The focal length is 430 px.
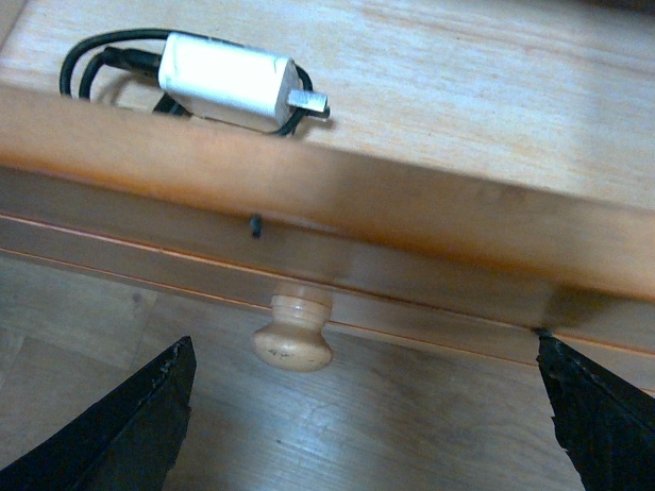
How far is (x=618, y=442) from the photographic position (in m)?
0.07

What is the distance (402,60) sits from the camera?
188 millimetres

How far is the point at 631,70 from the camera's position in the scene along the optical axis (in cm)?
18.8

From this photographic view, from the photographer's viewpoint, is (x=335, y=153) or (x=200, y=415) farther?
(x=200, y=415)

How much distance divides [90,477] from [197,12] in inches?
7.70

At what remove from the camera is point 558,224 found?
6.6cm

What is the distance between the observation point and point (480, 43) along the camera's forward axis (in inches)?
7.50

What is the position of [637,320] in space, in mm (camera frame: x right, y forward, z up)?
(60, 81, -15)

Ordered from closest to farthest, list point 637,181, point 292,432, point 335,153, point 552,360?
point 335,153, point 552,360, point 637,181, point 292,432

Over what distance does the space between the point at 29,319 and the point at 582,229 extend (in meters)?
0.56

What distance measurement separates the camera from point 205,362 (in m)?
0.45

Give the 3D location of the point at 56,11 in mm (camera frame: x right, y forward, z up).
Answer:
(-125, 196, 109)

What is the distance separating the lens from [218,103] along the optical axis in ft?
0.49

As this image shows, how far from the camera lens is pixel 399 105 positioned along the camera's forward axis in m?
0.18

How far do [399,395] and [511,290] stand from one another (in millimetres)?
389

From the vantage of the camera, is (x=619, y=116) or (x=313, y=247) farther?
(x=619, y=116)

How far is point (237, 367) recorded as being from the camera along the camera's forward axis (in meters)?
0.45

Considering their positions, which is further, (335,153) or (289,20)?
(289,20)

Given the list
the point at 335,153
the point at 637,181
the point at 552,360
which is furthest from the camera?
the point at 637,181

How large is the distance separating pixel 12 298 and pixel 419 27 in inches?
20.31

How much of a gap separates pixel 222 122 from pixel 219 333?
0.34m

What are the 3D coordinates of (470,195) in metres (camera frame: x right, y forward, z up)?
(0.022, 0.066, 0.008)

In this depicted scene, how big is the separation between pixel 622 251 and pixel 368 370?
39.6 centimetres
